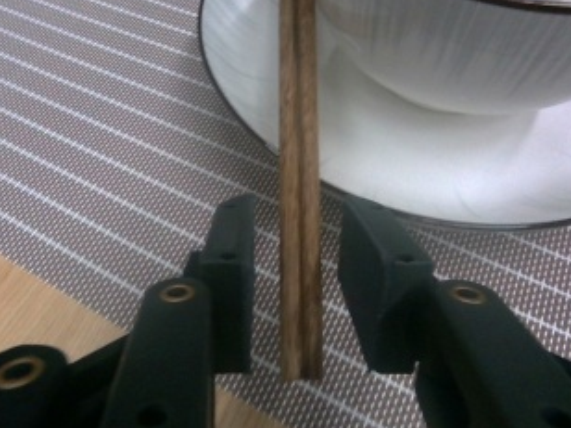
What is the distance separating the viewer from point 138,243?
0.457 feet

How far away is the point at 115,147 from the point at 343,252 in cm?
10.8

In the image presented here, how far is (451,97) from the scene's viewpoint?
11.7cm

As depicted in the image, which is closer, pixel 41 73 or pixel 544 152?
pixel 544 152

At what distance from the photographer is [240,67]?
0.490 feet

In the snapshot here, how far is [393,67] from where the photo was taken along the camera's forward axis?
0.383ft

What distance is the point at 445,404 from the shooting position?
6.6 centimetres

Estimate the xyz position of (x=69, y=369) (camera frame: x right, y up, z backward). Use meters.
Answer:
(-0.033, -0.024, -0.060)

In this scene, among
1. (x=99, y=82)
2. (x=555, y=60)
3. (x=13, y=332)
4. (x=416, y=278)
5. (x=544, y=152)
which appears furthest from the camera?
(x=99, y=82)

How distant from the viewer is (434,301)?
0.234 ft

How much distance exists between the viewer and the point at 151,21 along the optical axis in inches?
7.60

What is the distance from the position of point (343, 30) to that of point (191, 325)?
0.099m

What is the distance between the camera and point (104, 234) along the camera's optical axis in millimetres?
141

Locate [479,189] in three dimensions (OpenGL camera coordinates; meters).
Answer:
(0.065, 0.008, -0.140)

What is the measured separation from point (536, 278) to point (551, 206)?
0.089ft

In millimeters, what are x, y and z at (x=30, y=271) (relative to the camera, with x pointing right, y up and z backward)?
(-89, -20, -134)

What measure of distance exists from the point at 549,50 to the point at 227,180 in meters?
0.103

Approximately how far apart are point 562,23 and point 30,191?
0.170 m

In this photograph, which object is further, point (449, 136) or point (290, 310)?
point (449, 136)

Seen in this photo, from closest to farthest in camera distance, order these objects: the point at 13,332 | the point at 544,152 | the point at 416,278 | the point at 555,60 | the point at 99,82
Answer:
the point at 416,278, the point at 555,60, the point at 13,332, the point at 544,152, the point at 99,82

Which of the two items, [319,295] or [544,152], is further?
[544,152]

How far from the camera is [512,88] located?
0.106 meters

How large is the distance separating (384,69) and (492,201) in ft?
0.184
